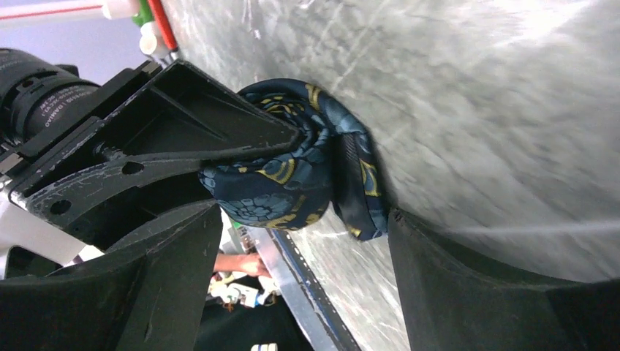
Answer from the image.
- the fabric near (272,191) ahead of fingertips along the tool axis: 0.9 cm.
- the fabric near (272,191) left-right relation to gripper: Left.
